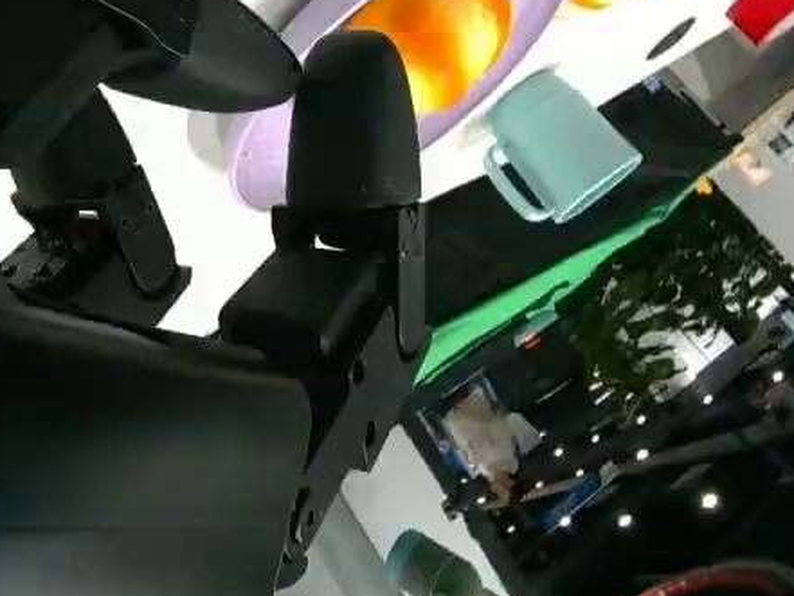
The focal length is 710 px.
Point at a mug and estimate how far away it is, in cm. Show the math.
Pixel: (562, 146)
Edges: (504, 196), (594, 107)
Span in the image = √((594 − 504)² + (196 − 107)²) = 127 px
Physical span ≈ 9.5 cm
Distance = focal length × physical span ÷ span in the image = 710 × 9.5 ÷ 127 = 53.1 cm
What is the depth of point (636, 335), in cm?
413.6
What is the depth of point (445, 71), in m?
0.281
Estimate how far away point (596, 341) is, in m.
4.153
